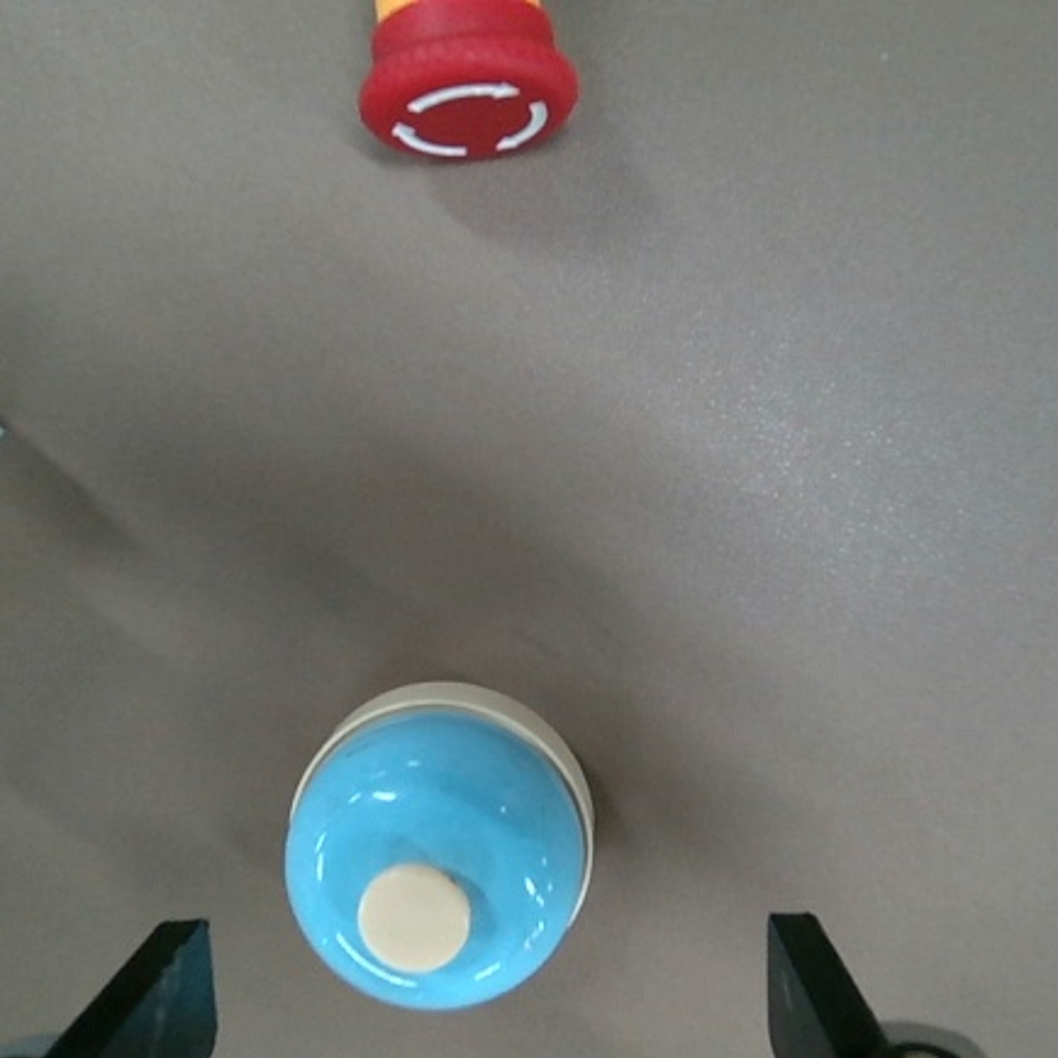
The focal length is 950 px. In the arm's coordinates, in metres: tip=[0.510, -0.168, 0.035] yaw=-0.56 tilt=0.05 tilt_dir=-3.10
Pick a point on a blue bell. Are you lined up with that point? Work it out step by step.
Blue bell: pixel (427, 844)
Spot straight below the gripper: (492, 918)
Gap right in the picture ≈ -0.011 m
Gap up in the picture ≈ 0.013 m
Picture right, in the arm's axes = (cos(yaw), sin(yaw)) = (cos(-0.56), sin(-0.56)) = (0.847, -0.531)
Picture up, in the arm's axes = (-sin(yaw), cos(yaw)) = (0.531, 0.847)
Move = gap right × picture right + gap up × picture up = -0.011 × (0.847, -0.531) + 0.013 × (0.531, 0.847) = (-0.002, 0.017) m
Target = tip + move = (0.510, -0.168) + (-0.002, 0.017) = (0.508, -0.151) m
Distance to move = √((-0.002)² + 0.017²) = 0.017 m
Lined up (within 0.02 m)? 0.017 < 0.02, so yes
